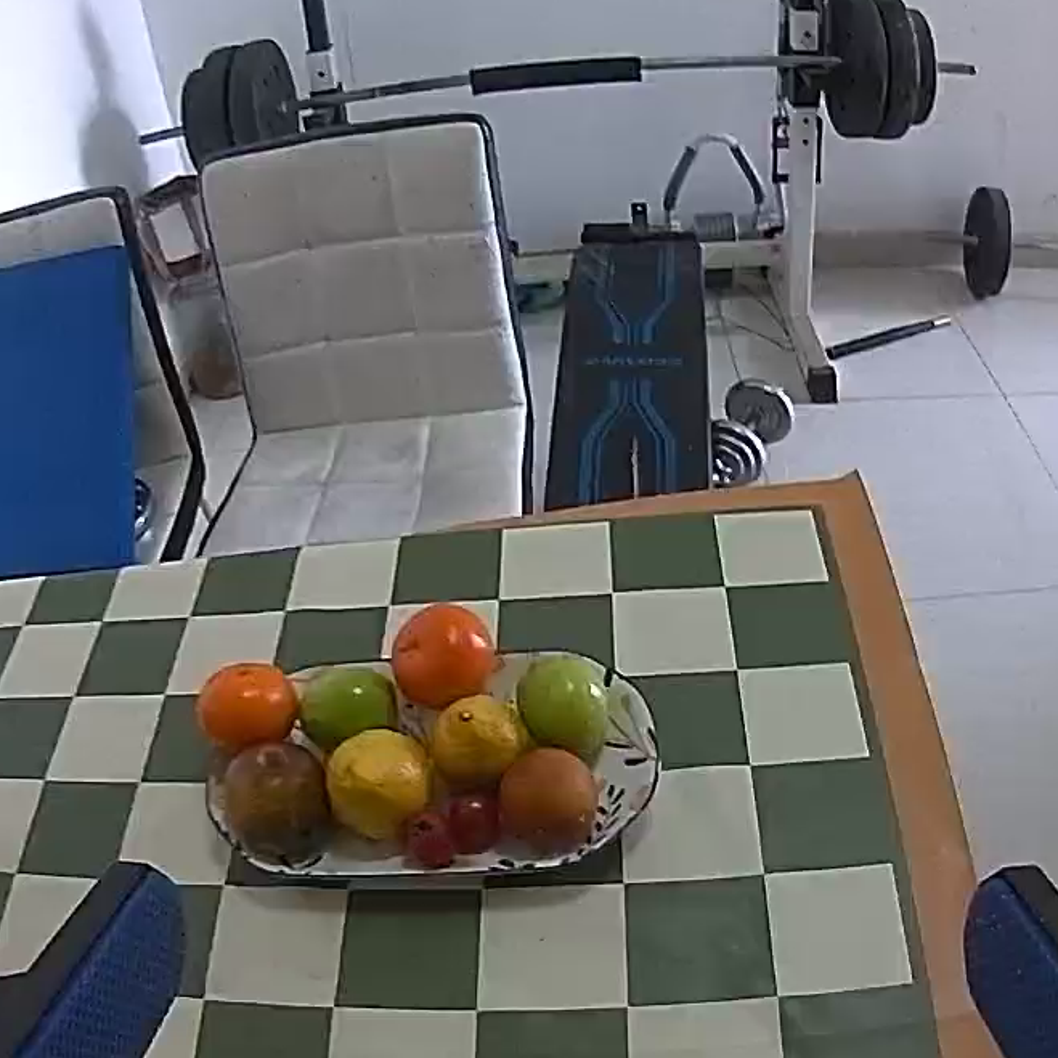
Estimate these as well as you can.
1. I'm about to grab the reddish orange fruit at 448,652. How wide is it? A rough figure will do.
Roughly 63 millimeters.
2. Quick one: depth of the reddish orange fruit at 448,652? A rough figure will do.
Roughly 581 millimeters.
